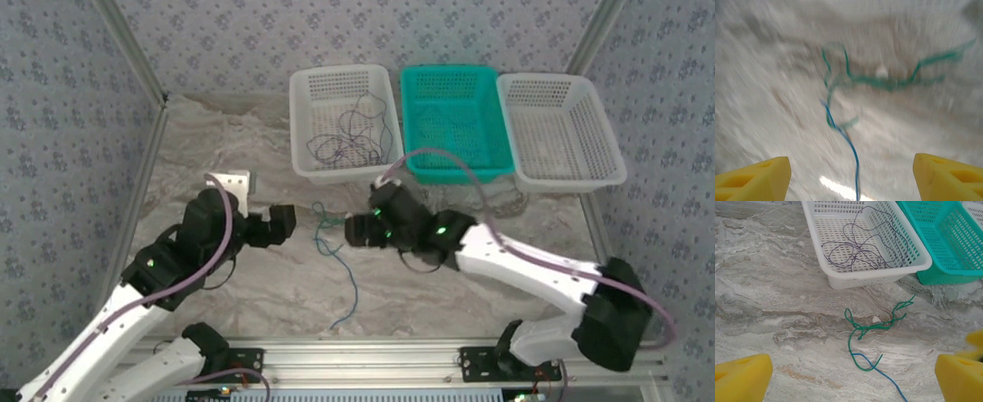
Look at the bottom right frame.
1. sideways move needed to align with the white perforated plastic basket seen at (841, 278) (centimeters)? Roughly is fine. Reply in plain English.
Roughly 2cm to the left for the white perforated plastic basket seen at (841, 278).
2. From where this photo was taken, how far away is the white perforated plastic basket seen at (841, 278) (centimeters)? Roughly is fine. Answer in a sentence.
It's roughly 30cm from the lens.
